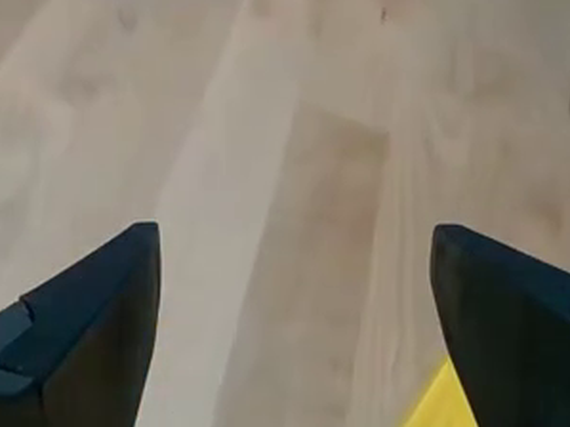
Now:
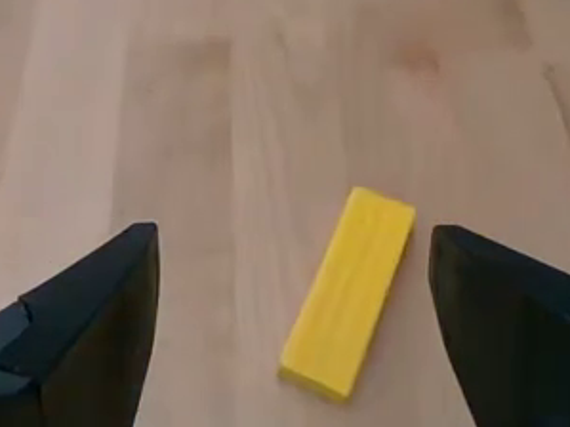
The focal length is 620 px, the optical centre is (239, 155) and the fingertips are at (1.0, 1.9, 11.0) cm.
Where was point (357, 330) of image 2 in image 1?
out of view
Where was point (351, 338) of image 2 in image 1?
out of view
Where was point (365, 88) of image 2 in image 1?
[496, 220]
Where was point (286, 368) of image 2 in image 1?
out of view
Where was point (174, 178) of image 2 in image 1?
[319, 246]
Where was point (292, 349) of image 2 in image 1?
out of view
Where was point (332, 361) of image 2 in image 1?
out of view
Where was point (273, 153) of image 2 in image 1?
[408, 252]
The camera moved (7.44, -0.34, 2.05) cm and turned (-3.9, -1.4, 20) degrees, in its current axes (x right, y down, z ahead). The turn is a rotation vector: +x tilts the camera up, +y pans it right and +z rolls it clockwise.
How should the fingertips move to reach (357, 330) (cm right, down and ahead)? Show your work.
Same point in image 1: out of view, so can't triangulate
Estimated depth ≈ 20.1 cm
Right of the camera = (x − centre x) × depth / focal length = (357 − 239) × 20.1 / 620 = 3.8 cm
Down from the camera = (y − centre y) × depth / focal length = (330 − 155) × 20.1 / 620 = 5.7 cm
Offset = (right, down, depth) − fingertips = (3.8, 5.7, 20.1) − (1.0, 1.9, 11.0) = (2.8, 3.8, 9.1) cm
Is that point where the fingertips would close? no
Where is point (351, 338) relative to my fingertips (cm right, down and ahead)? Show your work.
Same point in image 1: out of view, so can't triangulate
Estimated depth ≈ 19.9 cm
Right of the camera = (x − centre x) × depth / focal length = (351 − 239) × 19.9 / 620 = 3.6 cm
Down from the camera = (y − centre y) × depth / focal length = (338 − 155) × 19.9 / 620 = 5.9 cm
Offset = (right, down, depth) − fingertips = (3.6, 5.9, 19.9) − (1.0, 1.9, 11.0) = (2.6, 4.0, 8.9) cm
Is that point where the fingertips would close? no
